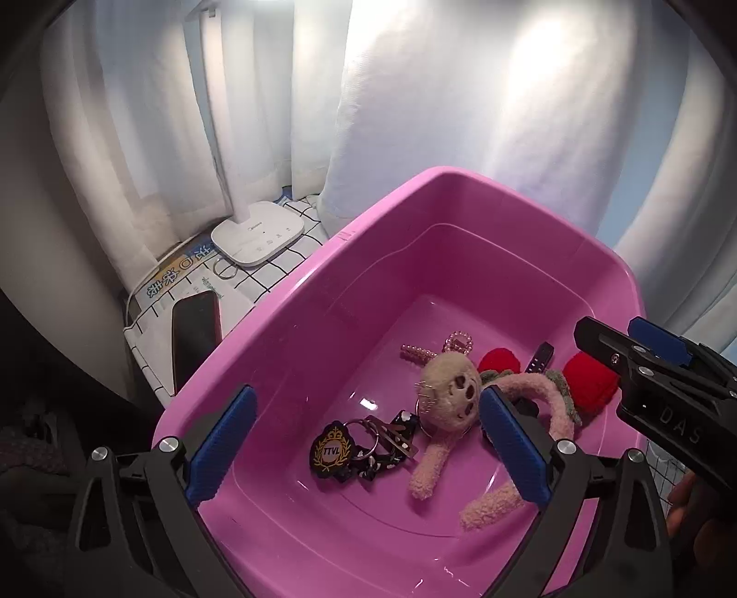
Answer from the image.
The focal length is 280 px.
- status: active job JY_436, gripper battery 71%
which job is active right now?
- JY_436
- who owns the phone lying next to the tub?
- Can't tell from the photo, nothing in it shows who the phone belongs to.
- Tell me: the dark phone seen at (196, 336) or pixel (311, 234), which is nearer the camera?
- The dark phone seen at (196, 336).
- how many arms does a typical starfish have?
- Five
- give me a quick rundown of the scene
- A pink plastic tub holds a few small items, including a plush toy with long fuzzy limbs, a round black and gold badge on a ring and some red fuzzy balls. Black gripper parts with blue pads reach in from the edges. Behind the tub are pale curtains and a grid-patterned surface with a white lamp base and a dark phone on it.
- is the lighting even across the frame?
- No, the curtains at the top are brightly lit while the left side and lower corners fall into shadow.
